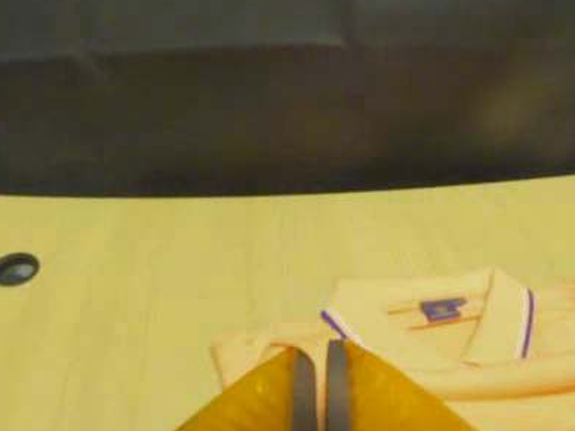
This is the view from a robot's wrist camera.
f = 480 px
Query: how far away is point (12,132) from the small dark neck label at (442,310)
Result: 0.563 meters.
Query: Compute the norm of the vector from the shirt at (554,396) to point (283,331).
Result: 0.218 meters.
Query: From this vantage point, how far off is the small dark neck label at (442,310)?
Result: 0.380 meters.
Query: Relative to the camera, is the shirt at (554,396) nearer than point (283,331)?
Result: Yes.
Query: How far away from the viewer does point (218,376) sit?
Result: 0.345 meters.
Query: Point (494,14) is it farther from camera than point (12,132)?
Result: No.
